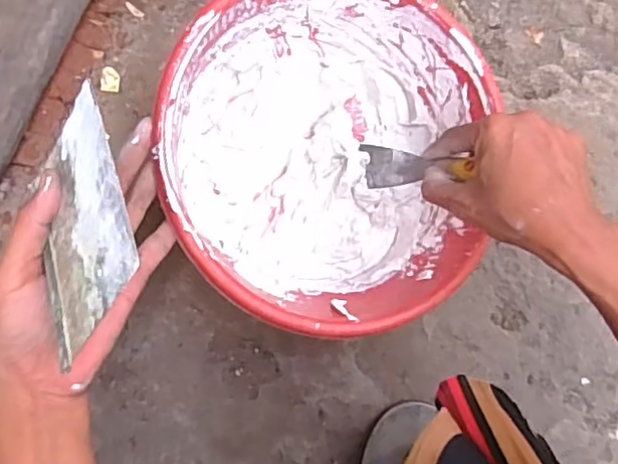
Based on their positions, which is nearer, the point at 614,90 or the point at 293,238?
the point at 293,238

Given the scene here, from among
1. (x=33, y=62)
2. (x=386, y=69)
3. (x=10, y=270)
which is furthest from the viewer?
(x=386, y=69)

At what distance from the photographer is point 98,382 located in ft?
1.747

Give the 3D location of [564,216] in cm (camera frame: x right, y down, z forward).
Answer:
(14.2, -0.9, 35.2)

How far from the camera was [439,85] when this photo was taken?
0.513 meters

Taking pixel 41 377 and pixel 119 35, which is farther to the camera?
pixel 119 35

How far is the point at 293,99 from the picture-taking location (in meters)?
0.529

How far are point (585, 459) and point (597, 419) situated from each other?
0.036 m

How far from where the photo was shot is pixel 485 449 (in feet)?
1.074

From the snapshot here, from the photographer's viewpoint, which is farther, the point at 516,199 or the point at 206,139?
the point at 206,139

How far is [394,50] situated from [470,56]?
0.073 meters

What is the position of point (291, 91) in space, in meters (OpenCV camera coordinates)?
(-0.014, -0.119, 0.528)

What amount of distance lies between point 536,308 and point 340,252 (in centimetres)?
18.7

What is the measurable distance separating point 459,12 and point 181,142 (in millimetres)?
292

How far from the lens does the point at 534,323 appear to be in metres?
0.568

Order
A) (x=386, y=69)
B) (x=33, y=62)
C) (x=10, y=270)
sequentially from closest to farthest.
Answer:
(x=10, y=270) → (x=33, y=62) → (x=386, y=69)

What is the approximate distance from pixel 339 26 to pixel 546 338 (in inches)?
12.84

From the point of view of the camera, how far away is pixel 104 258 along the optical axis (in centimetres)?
29.7

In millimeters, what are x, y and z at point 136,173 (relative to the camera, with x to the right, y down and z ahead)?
(-110, -37, 405)

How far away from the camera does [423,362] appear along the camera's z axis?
55.5 cm

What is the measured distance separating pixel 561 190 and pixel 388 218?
0.189 metres

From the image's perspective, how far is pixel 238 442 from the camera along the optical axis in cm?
54.0

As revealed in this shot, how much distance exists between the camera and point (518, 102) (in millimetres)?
571
